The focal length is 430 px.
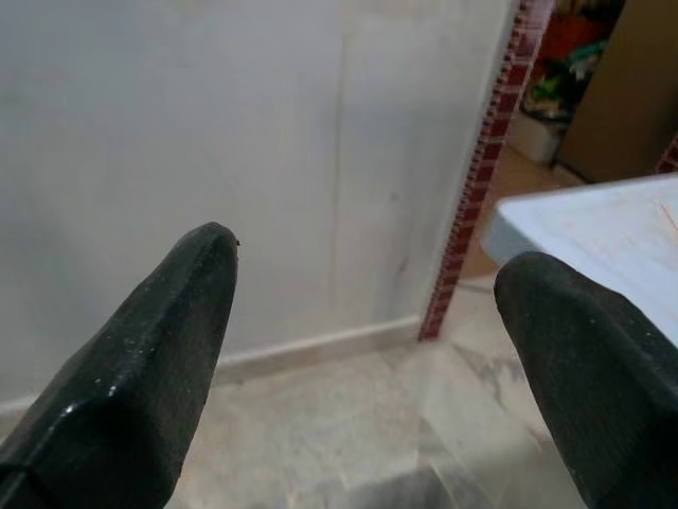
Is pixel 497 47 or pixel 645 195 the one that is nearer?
pixel 645 195

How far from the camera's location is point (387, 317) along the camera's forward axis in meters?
1.080

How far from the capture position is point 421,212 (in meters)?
0.919

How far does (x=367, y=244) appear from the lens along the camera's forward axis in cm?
91.5

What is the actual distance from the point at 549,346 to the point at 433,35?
0.760 metres

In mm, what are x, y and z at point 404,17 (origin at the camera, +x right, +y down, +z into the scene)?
(109, -372, 690)

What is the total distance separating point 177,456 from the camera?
0.227ft

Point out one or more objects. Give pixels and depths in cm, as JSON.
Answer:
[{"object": "red brick pillar", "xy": [477, 181], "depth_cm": 88.8}]

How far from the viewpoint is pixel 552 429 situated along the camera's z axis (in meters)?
0.080

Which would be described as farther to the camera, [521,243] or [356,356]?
[356,356]

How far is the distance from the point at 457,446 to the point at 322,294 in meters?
0.441

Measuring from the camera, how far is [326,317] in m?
1.001

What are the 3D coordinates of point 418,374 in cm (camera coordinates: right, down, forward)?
(20.5, 31.6, 106.6)

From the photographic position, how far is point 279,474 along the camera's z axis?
33.57 inches

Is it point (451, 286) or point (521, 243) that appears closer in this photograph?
point (521, 243)

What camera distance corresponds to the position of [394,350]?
1122 mm

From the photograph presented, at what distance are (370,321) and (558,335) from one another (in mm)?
1003

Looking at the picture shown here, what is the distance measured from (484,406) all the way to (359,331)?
1.122 ft
